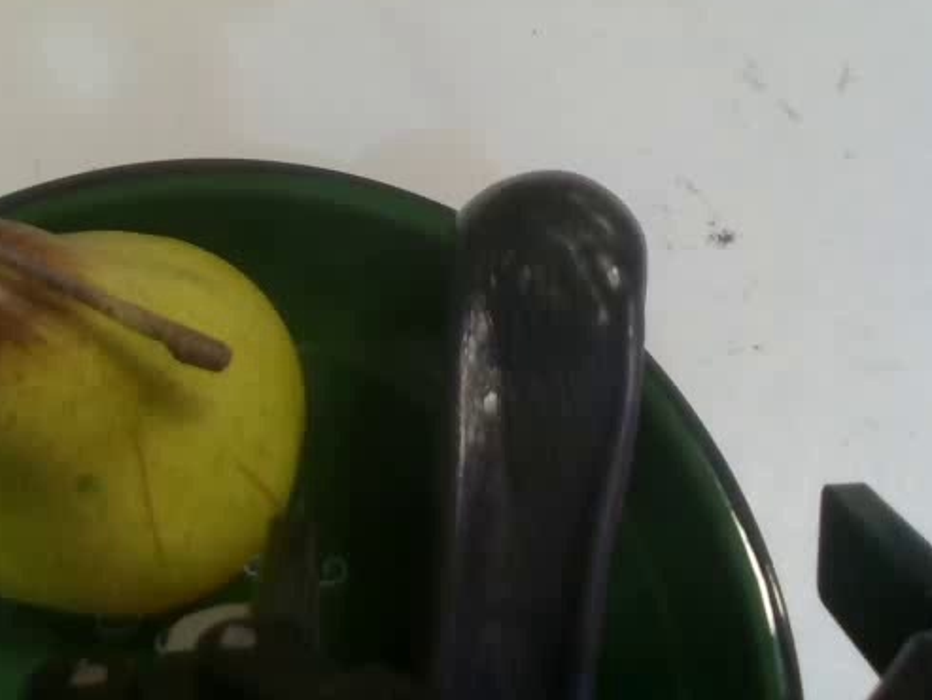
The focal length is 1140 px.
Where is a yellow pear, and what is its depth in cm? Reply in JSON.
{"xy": [93, 424], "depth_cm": 18.1}
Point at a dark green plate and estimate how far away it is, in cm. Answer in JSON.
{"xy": [369, 246], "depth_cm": 25.1}
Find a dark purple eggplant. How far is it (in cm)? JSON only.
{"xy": [551, 398], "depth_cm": 20.2}
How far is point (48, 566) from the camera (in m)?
0.199
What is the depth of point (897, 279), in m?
0.287
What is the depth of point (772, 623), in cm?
23.5
